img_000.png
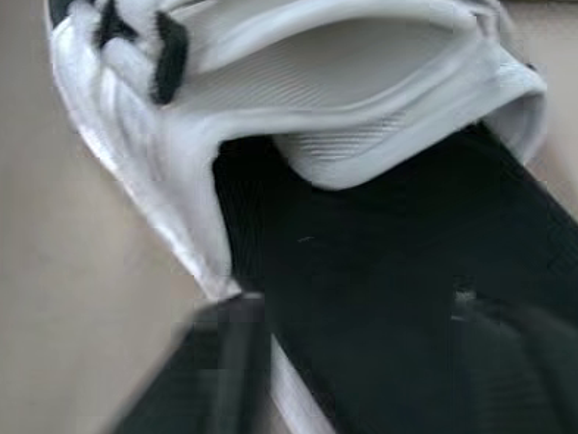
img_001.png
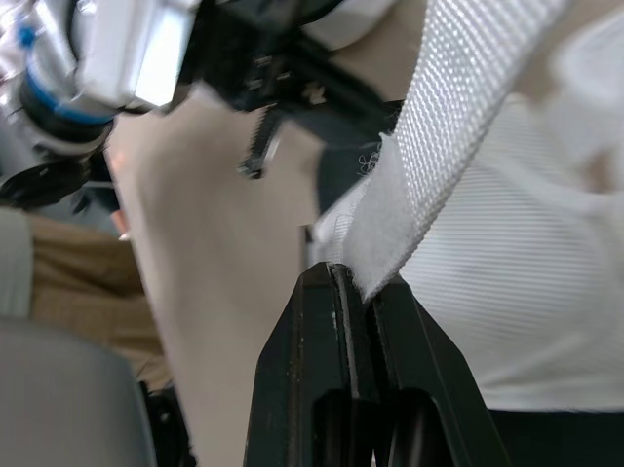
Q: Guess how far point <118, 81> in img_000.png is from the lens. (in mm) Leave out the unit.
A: 130
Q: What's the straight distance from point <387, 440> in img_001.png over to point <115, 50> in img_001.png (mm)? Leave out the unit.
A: 123
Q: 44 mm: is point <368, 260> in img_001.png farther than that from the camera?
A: Yes
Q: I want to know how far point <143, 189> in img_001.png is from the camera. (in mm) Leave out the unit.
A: 366
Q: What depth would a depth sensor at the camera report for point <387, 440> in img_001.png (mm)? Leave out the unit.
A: 61
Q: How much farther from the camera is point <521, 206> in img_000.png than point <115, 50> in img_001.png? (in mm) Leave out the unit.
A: 48
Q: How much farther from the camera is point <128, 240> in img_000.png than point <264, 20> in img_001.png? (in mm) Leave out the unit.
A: 28
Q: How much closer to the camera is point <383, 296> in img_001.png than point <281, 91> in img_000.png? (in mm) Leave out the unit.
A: 62
